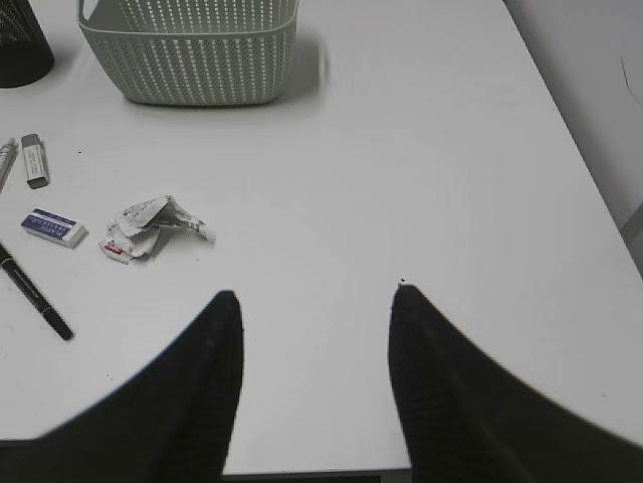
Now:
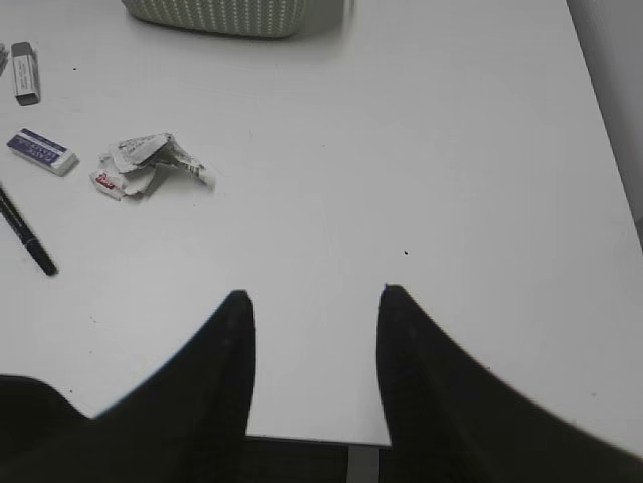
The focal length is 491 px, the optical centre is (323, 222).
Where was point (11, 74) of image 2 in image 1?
[22, 163]
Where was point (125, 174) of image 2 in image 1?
[131, 238]
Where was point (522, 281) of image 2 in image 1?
[518, 293]
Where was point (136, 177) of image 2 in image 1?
[141, 240]
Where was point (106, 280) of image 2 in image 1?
[120, 338]
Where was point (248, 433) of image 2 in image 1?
[267, 470]
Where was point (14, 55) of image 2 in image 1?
[24, 146]
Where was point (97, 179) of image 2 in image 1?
[106, 246]
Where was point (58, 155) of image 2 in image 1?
[68, 229]
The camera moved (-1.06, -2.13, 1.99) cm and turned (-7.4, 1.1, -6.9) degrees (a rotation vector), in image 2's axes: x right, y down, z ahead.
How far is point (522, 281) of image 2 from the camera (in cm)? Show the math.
Match in image 1: (518, 293)
Lens distortion: small
Without the rotation = (518, 293) rotated by (7.4, -1.1, 6.9) degrees = (499, 251)
Disparity in y = 251 - 281 = -30 px
Pixels from centre = 251 - 222 = 29 px
Depth = (focal length × move down - pixels from centre × move ahead) / disparity = (491 × (-2.13) - 29 × 1.99) / (-30) = (-1045.83 - 57.71) / (-30) = -1103.54 / (-30) = 36.8 cm
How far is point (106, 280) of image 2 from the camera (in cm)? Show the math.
Match in image 1: (120, 338)
Lens distortion: small
Without the rotation = (120, 338) rotated by (7.4, -1.1, 6.9) degrees = (104, 248)
Disparity in y = 248 - 280 = -32 px
Pixels from centre = 248 - 222 = 26 px
Depth = (focal length × move down - pixels from centre × move ahead) / disparity = (491 × (-2.13) - 26 × 1.99) / (-32) = (-1045.83 - 51.74) / (-32) = -1097.57 / (-32) = 34.3 cm
